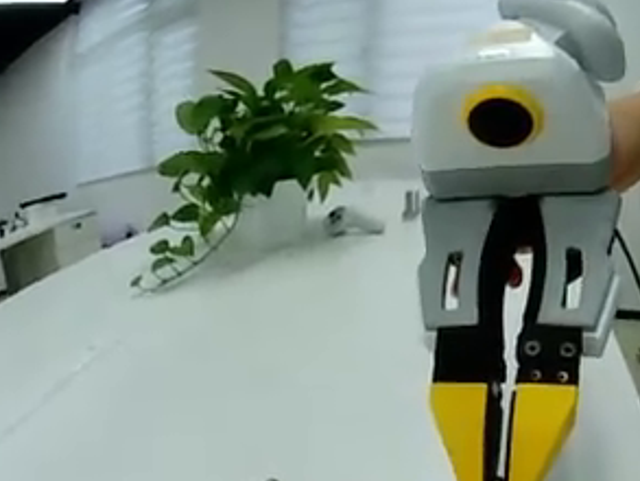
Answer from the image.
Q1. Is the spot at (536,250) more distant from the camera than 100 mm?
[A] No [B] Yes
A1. B

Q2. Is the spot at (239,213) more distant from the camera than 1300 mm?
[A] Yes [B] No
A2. B

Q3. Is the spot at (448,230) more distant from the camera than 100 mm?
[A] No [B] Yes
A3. B

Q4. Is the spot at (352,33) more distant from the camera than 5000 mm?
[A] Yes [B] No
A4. B

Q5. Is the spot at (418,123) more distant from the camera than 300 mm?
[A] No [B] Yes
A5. A

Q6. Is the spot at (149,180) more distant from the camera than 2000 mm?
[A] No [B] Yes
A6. B

